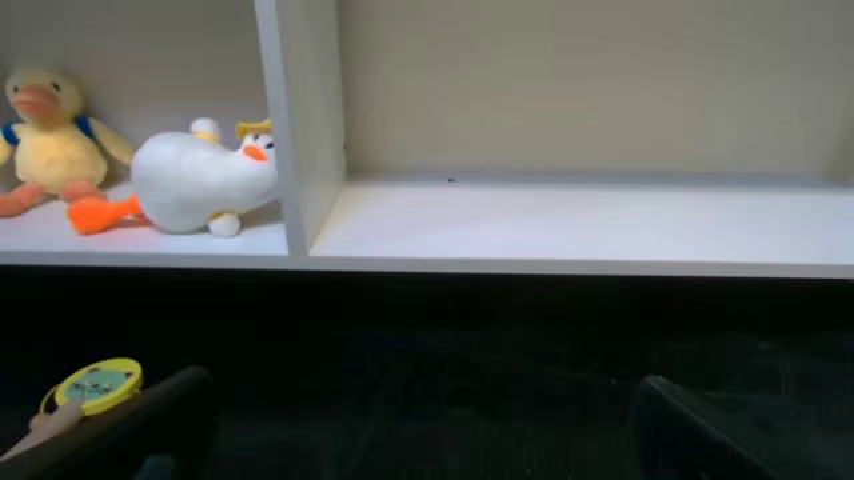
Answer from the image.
To find the yellow duck plush seen at (60, 162) in the image after spotting the white duck plush seen at (203, 182), should I look left or right?
(A) left
(B) right
Answer: A
Suppose an object were set at the exact midpoint of the white duck plush seen at (203, 182) and the yellow duck plush seen at (60, 162). Would it show up left of the white duck plush seen at (203, 182) in the image?
(A) yes
(B) no
Answer: A
